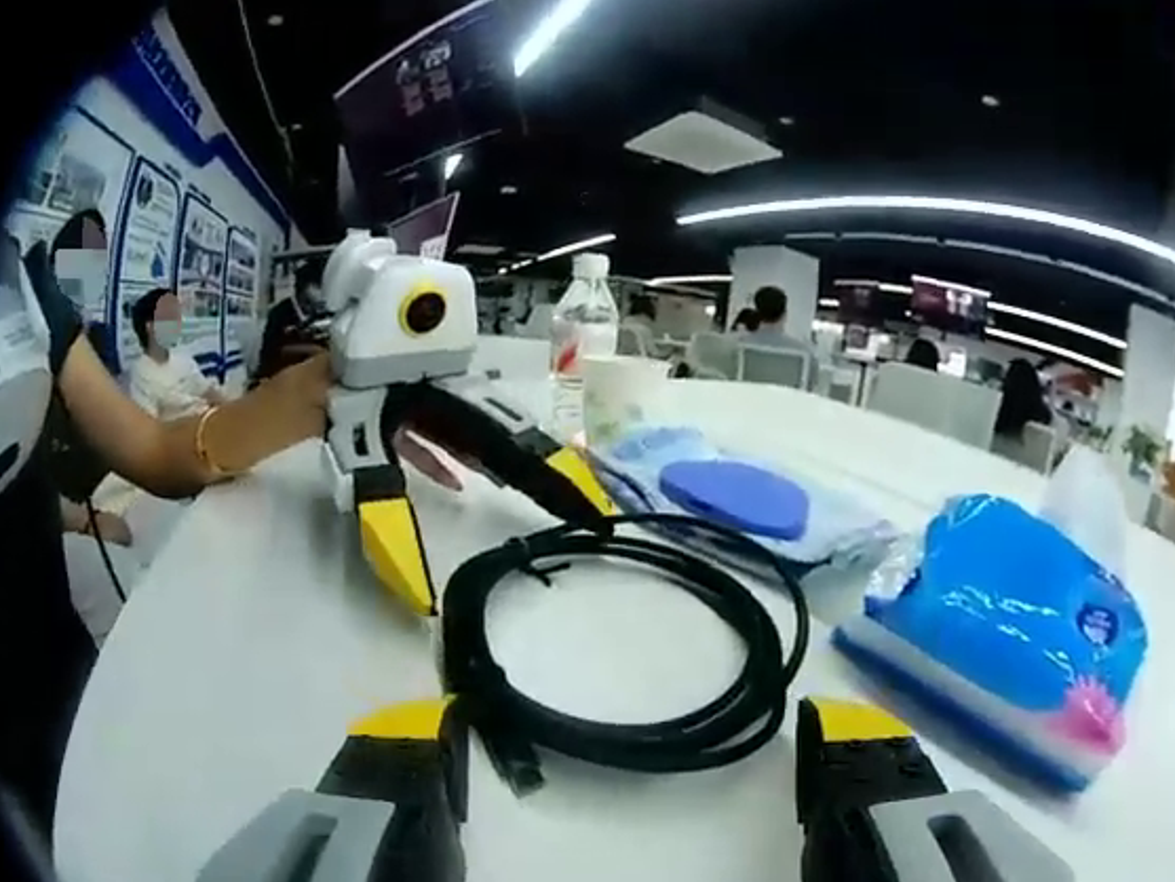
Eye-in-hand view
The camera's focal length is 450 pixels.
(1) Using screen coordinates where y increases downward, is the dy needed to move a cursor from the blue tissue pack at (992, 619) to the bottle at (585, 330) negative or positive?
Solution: negative
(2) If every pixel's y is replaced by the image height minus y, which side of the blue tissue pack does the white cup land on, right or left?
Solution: left
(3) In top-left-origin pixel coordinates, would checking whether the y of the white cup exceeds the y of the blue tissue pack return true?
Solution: no
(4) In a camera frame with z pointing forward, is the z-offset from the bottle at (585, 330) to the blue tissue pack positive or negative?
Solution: negative
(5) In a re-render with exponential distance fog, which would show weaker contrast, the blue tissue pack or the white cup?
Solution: the white cup
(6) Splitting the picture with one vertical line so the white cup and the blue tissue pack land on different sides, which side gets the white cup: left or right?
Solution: left
